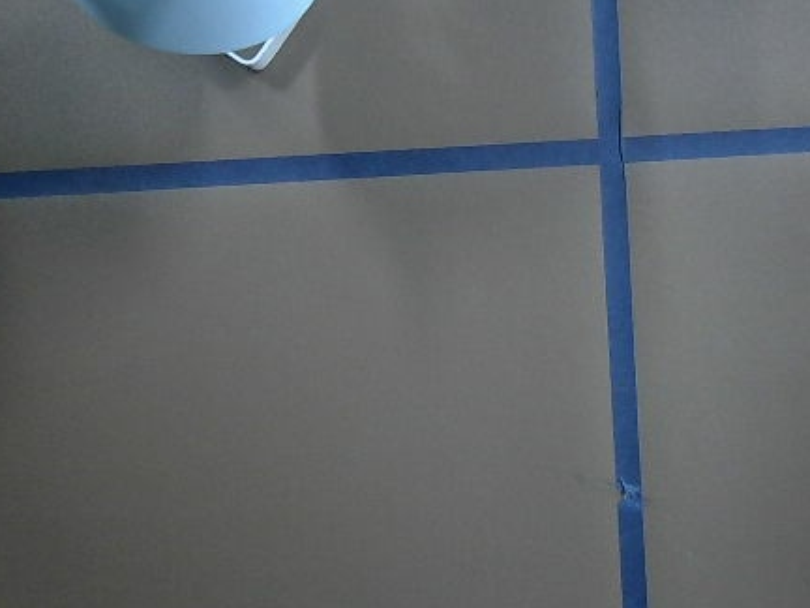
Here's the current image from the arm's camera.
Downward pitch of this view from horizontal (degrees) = 82
